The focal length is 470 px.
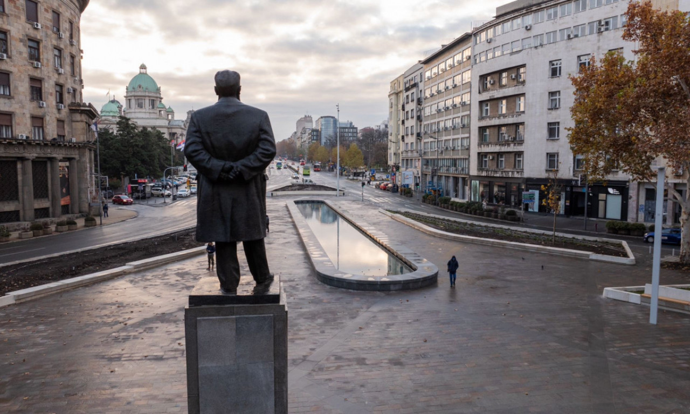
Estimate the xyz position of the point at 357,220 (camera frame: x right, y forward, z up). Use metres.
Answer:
(0.92, 35.53, -1.05)

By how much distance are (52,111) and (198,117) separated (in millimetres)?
38585

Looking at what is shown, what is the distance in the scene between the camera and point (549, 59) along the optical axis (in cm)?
4569

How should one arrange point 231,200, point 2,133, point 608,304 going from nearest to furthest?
point 231,200, point 608,304, point 2,133

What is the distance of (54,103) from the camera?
38188mm

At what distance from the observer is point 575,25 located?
1705 inches

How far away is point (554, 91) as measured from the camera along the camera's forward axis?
150ft

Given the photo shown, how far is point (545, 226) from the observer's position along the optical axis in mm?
37750

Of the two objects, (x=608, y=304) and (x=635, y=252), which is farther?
(x=635, y=252)

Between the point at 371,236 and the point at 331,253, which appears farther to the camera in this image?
the point at 371,236

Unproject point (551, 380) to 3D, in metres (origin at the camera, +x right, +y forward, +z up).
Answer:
(4.19, 9.49, -3.53)

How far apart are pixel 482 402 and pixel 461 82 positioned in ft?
188

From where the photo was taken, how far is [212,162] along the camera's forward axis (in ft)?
21.3

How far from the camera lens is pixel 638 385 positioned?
366 inches

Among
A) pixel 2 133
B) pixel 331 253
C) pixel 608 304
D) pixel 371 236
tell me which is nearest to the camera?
pixel 608 304

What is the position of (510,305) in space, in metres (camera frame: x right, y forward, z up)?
(5.24, 14.77, -3.11)

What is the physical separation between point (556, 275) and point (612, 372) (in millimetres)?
9815

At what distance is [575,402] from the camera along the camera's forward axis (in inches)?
341

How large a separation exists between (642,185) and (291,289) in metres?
34.8

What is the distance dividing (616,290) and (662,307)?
4.54 ft

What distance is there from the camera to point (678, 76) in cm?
2008

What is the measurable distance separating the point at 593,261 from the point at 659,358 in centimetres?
1267

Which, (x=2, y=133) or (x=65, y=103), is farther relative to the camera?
(x=65, y=103)
